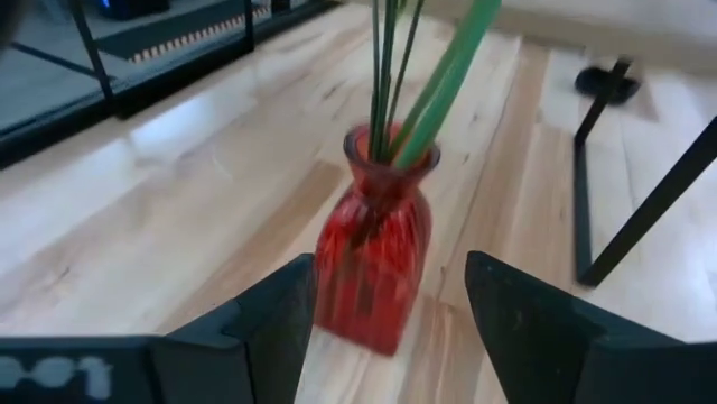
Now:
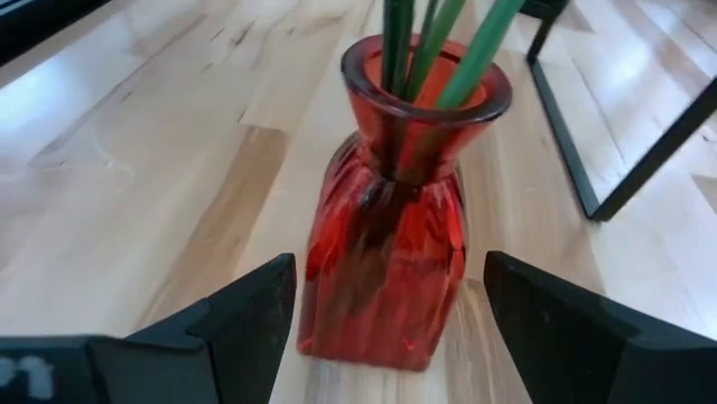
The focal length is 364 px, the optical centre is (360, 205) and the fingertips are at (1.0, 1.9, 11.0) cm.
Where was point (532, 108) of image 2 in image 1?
[563, 184]
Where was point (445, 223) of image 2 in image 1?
[403, 240]
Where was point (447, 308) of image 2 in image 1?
[409, 306]
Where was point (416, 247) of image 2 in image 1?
[381, 253]
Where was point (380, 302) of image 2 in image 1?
[360, 293]
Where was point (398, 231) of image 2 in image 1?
[370, 240]
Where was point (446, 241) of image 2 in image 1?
[400, 254]
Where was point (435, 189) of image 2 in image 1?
[394, 218]
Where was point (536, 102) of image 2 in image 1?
[569, 179]
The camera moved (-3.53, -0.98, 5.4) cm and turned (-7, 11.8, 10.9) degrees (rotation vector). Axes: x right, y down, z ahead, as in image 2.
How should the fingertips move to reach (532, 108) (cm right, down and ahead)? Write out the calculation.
Same point in image 1: (563, 184)
Lens distortion: small
Without the rotation = (563, 184) rotated by (7, -11.8, -10.9) degrees = (466, 114)
Disparity in x = 466 − 532 = -66 px
Pixels from centre = 466 − 360 = 106 px
Depth = (focal length × move right − pixels from centre × move ahead) ÷ disparity = (364 × (-3.53) − 106 × 5.4) ÷ (-66) = (-1284.92 − 572.4) ÷ (-66) = -1857.32 ÷ (-66) = 28.1 cm
Right of the camera = (x − centre x) × depth ÷ focal length = (532 − 360) × 28.1 ÷ 364 = 13.3 cm
Down from the camera = (y − centre y) × depth ÷ focal length = (108 − 205) × 28.1 ÷ 364 = -7.5 cm
Offset = (right, down, depth) − fingertips = (13.3, -7.5, 28.1) − (1.0, 1.9, 11.0) = (12.3, -9.4, 17.1) cm
Between the fingers? no
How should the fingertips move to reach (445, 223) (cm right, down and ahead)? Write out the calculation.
Same point in image 1: (403, 240)
Lens distortion: small
Without the rotation = (403, 240) rotated by (7, -11.8, -10.9) degrees = (330, 194)
Disparity in x = 330 − 445 = -115 px
Pixels from centre = 330 − 360 = -30 px
Depth = (focal length × move right − pixels from centre × move ahead) ÷ disparity = (364 × (-3.53) − (-30) × 5.4) ÷ (-115) = (-1284.92 − (-162)) ÷ (-115) = -1122.92 ÷ (-115) = 9.8 cm
Right of the camera = (x − centre x) × depth ÷ focal length = (445 − 360) × 9.8 ÷ 364 = 2.3 cm
Down from the camera = (y − centre y) × depth ÷ focal length = (223 − 205) × 9.8 ÷ 364 = 0.5 cm
Offset = (right, down, depth) − fingertips = (2.3, 0.5, 9.8) − (1.0, 1.9, 11.0) = (1.3, -1.4, -1.2) cm
Between the fingers? maybe
